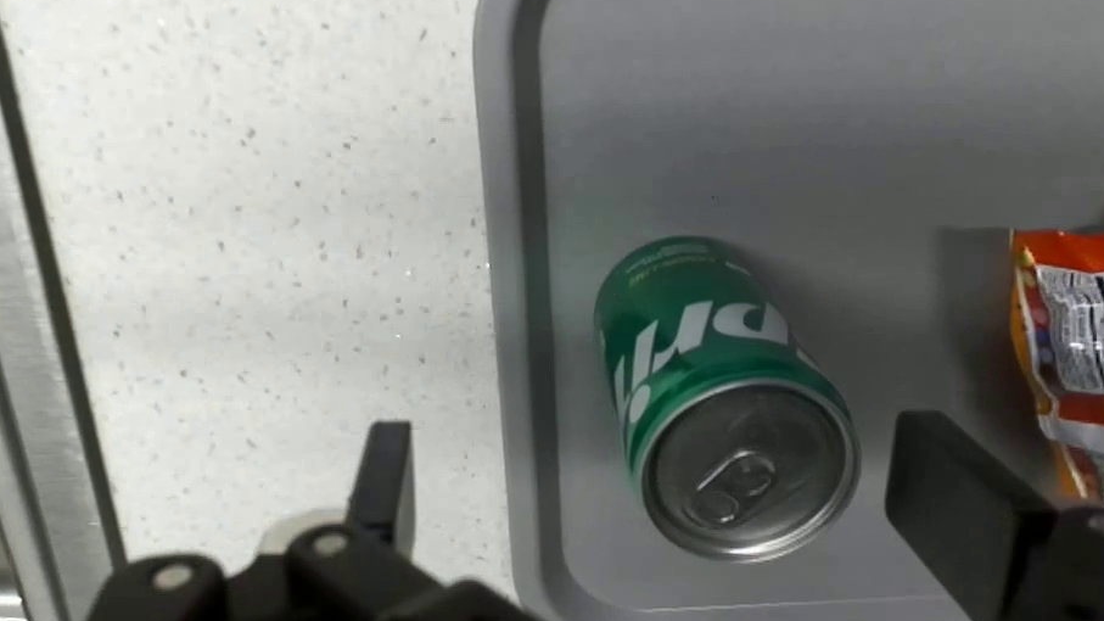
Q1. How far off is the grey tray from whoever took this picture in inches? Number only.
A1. 11.0

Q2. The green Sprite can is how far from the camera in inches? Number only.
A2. 8.4

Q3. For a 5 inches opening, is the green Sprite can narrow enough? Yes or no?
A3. Yes

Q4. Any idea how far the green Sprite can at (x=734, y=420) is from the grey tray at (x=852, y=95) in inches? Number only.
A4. 5.1

